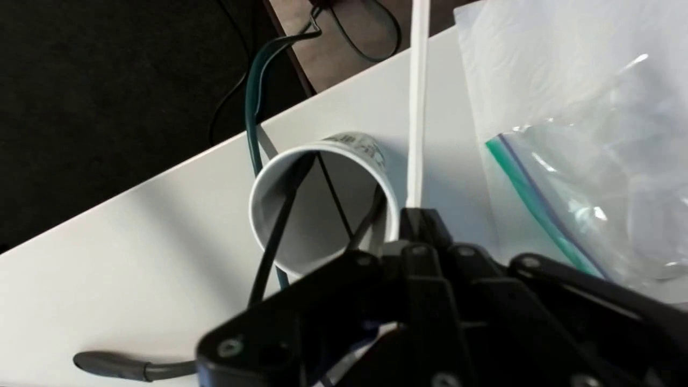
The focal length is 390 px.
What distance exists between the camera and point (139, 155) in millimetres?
1418

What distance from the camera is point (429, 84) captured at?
32.1 cm

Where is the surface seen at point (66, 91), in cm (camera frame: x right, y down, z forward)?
(-98.0, -36.6, 138.3)

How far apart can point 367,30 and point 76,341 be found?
1020 mm

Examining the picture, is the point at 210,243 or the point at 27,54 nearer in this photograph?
the point at 210,243

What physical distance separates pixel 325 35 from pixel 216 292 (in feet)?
3.141

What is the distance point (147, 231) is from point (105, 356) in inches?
6.71

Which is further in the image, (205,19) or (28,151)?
(28,151)

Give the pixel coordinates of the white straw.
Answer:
[417,107]

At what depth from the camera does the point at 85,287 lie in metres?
0.443

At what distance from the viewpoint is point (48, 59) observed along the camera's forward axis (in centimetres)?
135.4

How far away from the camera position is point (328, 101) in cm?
33.7

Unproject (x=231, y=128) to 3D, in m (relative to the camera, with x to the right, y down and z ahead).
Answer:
(-0.387, -0.227, 1.329)

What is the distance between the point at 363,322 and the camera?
123mm

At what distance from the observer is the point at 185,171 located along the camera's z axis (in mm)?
377

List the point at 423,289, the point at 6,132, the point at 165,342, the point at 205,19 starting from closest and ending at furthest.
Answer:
the point at 423,289, the point at 165,342, the point at 205,19, the point at 6,132

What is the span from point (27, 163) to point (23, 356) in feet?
4.389

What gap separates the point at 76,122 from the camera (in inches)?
55.81
